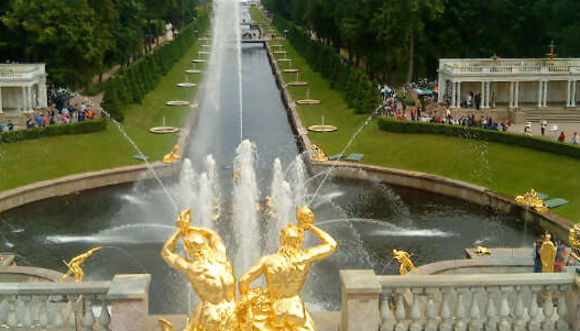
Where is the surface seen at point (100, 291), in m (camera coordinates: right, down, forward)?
(-3.58, 2.39, 15.68)

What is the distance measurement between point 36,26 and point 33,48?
6442 millimetres

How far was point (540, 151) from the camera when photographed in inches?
2054

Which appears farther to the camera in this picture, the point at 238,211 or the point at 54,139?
the point at 54,139

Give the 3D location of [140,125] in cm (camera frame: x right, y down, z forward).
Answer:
(-1145, -303, 6372)

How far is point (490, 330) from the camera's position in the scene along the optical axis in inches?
652

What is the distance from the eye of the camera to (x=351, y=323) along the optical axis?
51.5ft

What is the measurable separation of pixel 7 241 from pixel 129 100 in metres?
37.0

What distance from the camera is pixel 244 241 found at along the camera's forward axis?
34.5 m

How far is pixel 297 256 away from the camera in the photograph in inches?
583

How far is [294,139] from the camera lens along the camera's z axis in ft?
204

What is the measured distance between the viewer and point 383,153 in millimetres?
54117

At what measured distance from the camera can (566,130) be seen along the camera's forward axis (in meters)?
63.2

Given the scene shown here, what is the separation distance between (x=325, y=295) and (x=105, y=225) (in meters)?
13.9

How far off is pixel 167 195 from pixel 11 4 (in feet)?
125

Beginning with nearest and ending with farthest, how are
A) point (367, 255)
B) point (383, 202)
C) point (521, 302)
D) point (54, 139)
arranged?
point (521, 302)
point (367, 255)
point (383, 202)
point (54, 139)

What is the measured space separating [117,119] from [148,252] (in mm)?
32356

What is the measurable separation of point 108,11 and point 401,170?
38.4 meters

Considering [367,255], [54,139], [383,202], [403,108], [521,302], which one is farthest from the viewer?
[403,108]

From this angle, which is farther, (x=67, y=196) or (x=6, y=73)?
(x=6, y=73)

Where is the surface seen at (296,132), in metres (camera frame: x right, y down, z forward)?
(0.50, -2.51, 63.68)

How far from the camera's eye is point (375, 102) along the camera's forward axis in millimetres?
69063
